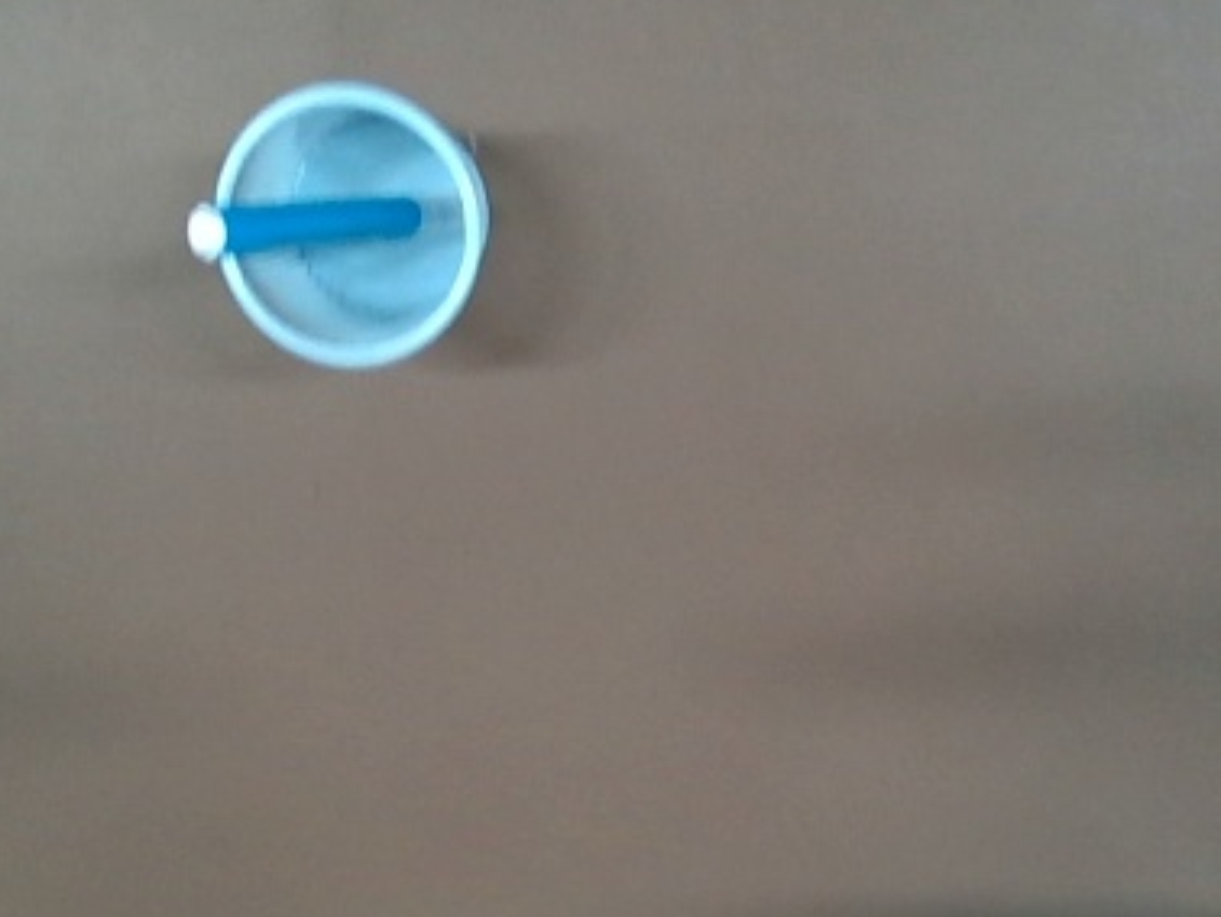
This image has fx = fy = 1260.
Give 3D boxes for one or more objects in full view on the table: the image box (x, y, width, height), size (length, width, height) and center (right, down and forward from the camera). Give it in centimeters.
light blue cup: [188, 81, 304, 288], [9.1, 8.8, 11.0], [-9.2, -8.6, 47.2] cm

